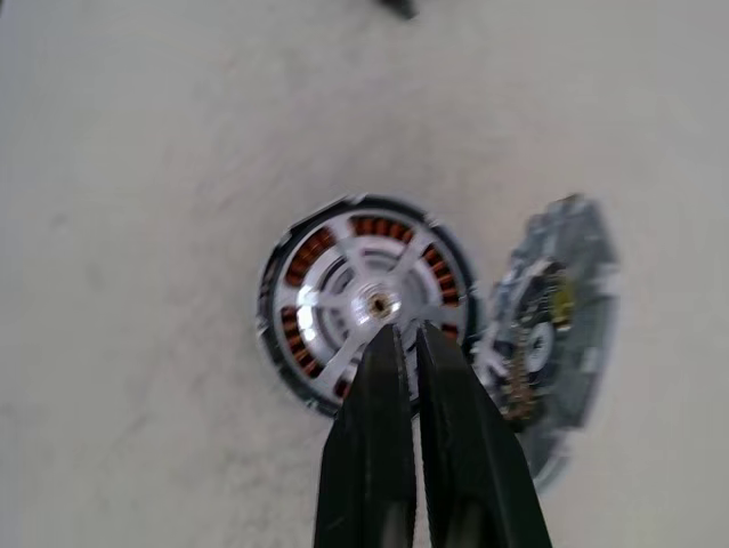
As the crow flies, the motor housing at (x=300, y=298) to the spoked rotor at (x=375, y=298) is 2.2 centimetres.
Point (x=246, y=126) lies at roughly 20.0 centimetres from the camera.
The range from the camera to point (x=367, y=470) is 6.3 centimetres.
Of point (x=381, y=240) and point (x=350, y=400), the more distant from the viewpoint is point (x=381, y=240).
The distance from point (x=367, y=470) to point (x=381, y=240) is 8.2 centimetres.
